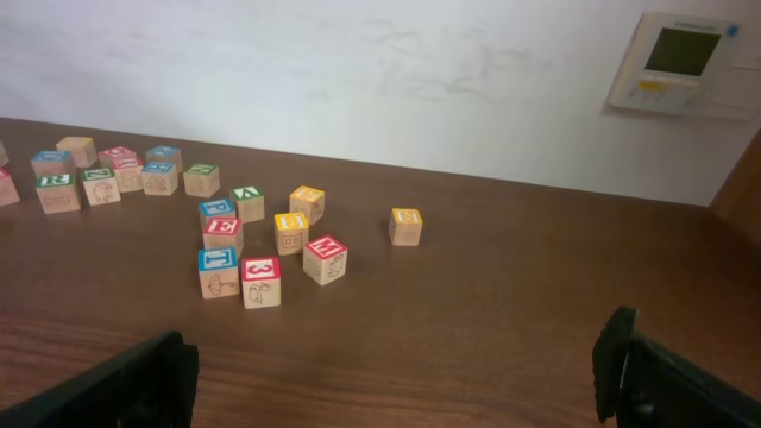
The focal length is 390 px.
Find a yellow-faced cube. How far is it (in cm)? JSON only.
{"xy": [406, 227], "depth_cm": 42.2}
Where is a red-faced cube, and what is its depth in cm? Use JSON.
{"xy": [222, 232], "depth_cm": 36.4}
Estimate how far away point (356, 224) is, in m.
0.463
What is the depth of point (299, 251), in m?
0.397
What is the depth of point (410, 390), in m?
0.279
